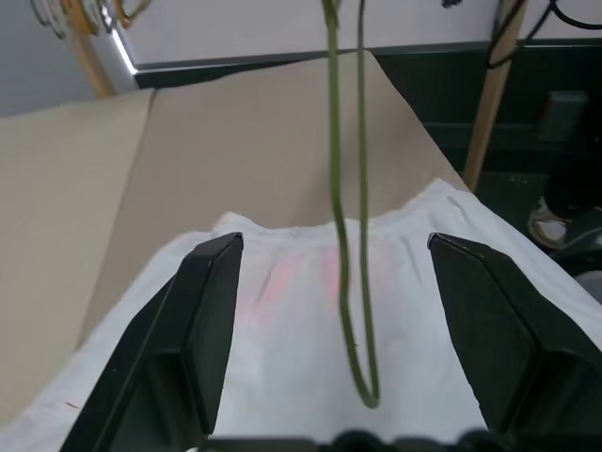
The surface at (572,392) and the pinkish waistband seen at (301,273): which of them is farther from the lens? The pinkish waistband seen at (301,273).
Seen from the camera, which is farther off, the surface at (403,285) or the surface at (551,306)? The surface at (403,285).
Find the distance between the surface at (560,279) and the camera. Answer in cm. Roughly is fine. ~29 cm.
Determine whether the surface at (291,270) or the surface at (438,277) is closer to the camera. The surface at (438,277).
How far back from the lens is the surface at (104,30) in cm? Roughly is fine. ~54 cm.
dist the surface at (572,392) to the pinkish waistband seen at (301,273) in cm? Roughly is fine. ~28 cm.
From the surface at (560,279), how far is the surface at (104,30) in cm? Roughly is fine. ~64 cm.
